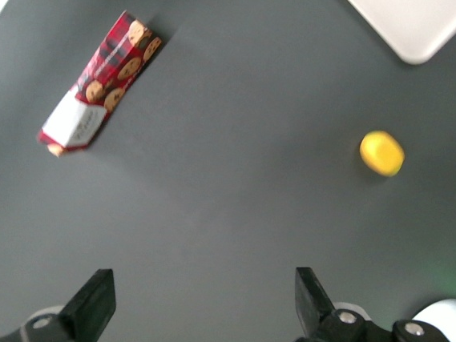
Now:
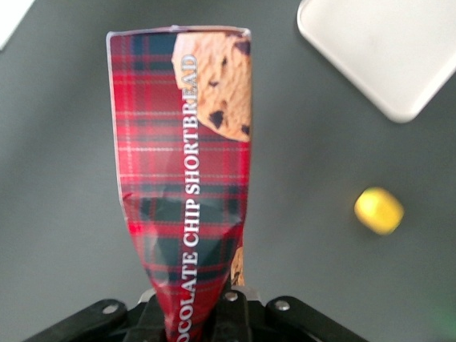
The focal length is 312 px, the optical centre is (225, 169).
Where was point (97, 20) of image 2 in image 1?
out of view
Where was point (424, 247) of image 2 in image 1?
[425, 196]
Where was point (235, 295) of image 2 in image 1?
on the gripper
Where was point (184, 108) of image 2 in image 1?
out of view
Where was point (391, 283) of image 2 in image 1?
[388, 230]
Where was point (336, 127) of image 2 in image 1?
[345, 67]
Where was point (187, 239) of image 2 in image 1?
out of view
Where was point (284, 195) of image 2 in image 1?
[287, 132]
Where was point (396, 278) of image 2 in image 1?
[393, 225]
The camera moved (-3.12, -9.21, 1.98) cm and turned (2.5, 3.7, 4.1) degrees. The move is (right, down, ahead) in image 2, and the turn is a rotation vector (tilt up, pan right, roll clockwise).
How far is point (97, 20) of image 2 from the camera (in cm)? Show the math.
In image 1: out of view, so can't triangulate
Depth by eye ≈ 48.1 cm
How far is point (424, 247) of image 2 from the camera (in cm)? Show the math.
In image 1: (425, 196)
Lens distortion: small
Without the rotation = (425, 196) rotated by (-2.5, -3.7, -4.1) degrees = (400, 195)
Shift in y = 195 - 247 = -52 px
Pixels from centre = 195 - 169 = 26 px
Depth = (focal length * move down - pixels from centre * move ahead) / shift = (312 * (-9.21) - 26 * 1.98) / (-52) = (-2873.52 - 51.48) / (-52) = -2925 / (-52) = 56.2 cm
